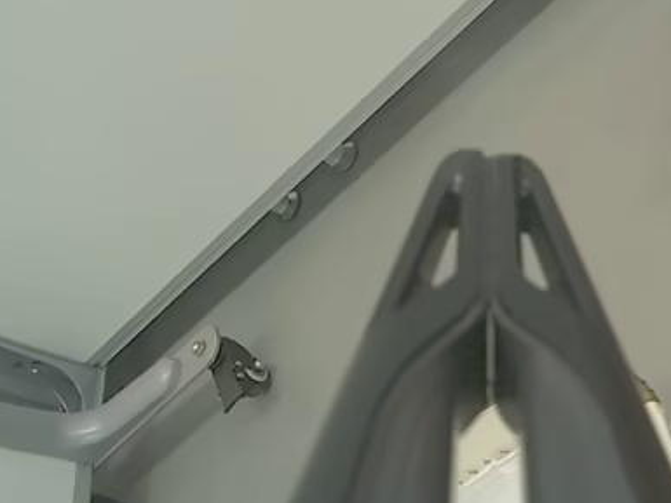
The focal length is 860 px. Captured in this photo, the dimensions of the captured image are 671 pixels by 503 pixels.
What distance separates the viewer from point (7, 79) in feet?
2.488

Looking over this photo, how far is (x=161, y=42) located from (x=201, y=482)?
0.450 metres

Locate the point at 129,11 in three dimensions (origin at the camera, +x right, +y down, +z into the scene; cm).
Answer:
(-17.1, -20.1, 72.1)

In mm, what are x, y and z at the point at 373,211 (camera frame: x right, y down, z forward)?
(40, -41, 878)

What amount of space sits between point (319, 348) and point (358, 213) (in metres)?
0.140

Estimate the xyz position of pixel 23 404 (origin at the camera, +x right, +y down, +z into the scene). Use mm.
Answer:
(-324, 156, 994)

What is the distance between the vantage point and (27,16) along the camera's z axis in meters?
0.716

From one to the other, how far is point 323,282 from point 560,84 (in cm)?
32.1

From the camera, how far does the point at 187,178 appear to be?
86.5 centimetres

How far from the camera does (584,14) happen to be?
73.8 cm

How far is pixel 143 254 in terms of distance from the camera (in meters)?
0.936

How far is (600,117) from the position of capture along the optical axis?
0.679 m

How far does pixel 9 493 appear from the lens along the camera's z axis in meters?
0.890

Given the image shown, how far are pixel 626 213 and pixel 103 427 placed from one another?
569 mm

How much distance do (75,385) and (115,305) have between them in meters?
0.118

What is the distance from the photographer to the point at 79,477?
94.8 cm

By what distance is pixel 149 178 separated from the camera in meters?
0.859
